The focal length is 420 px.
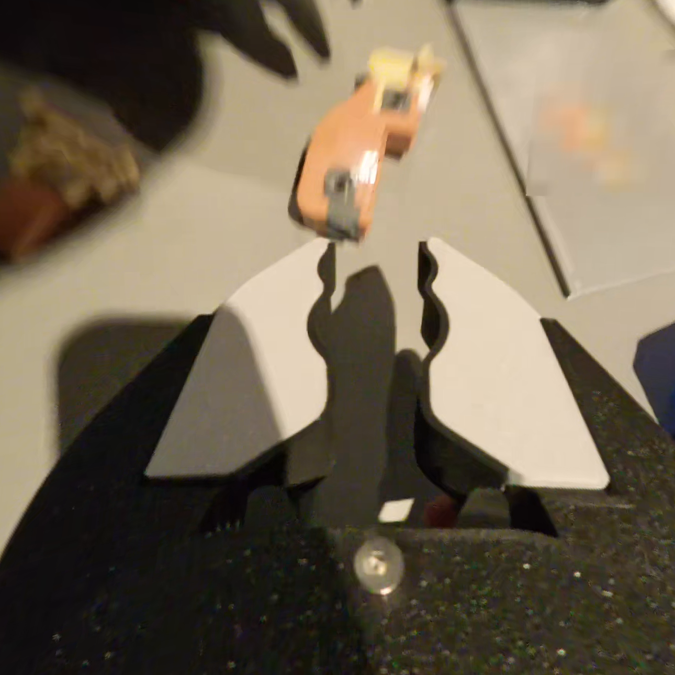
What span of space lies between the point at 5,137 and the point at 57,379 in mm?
93

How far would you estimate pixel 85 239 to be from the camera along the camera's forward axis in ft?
0.52

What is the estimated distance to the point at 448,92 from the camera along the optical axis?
20.4cm

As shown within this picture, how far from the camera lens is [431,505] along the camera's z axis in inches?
6.61

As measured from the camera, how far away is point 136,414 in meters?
0.08

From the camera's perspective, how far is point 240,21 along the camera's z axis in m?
0.19

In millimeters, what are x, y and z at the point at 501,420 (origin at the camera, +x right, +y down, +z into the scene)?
(28, 13, 72)

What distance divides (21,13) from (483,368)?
22.7cm

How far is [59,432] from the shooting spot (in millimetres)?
149

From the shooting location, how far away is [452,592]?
51 millimetres

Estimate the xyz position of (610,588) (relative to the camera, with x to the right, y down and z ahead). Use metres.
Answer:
(0.032, 0.028, 0.050)

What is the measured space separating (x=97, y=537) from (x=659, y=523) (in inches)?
2.98

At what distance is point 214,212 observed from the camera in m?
0.17

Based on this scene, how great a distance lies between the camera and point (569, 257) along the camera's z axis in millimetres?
196

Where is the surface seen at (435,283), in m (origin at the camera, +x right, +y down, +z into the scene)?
(0.025, -0.014, 0.101)
